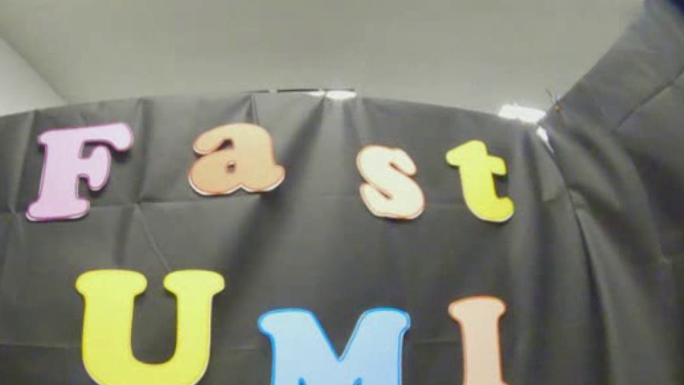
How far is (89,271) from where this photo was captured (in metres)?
0.872

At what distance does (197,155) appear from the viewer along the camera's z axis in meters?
1.126

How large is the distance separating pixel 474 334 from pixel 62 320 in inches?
40.74

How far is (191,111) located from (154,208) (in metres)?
0.397

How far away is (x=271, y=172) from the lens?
1143mm

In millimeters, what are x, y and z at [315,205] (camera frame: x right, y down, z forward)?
(-70, 40, 1110)

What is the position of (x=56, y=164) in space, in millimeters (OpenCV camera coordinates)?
(-801, -134, 1029)

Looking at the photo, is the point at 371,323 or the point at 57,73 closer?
the point at 371,323

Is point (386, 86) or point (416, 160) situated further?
point (386, 86)

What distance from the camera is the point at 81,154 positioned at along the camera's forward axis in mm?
1068

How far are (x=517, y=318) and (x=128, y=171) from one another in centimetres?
115.7

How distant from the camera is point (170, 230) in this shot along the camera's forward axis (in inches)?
38.87

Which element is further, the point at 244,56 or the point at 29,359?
the point at 244,56

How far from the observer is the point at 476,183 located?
125.1cm

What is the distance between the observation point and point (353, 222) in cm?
110.6

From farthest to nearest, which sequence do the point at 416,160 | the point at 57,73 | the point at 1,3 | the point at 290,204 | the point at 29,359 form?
the point at 57,73, the point at 1,3, the point at 416,160, the point at 290,204, the point at 29,359

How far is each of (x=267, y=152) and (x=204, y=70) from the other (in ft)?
5.676

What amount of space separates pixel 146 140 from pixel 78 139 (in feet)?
0.705

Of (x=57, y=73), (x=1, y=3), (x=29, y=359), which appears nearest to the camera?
(x=29, y=359)

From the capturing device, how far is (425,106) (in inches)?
55.48

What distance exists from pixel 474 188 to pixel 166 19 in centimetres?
193.0

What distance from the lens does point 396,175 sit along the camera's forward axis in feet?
3.994

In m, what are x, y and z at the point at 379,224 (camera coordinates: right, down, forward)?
(0.098, 0.089, 1.119)
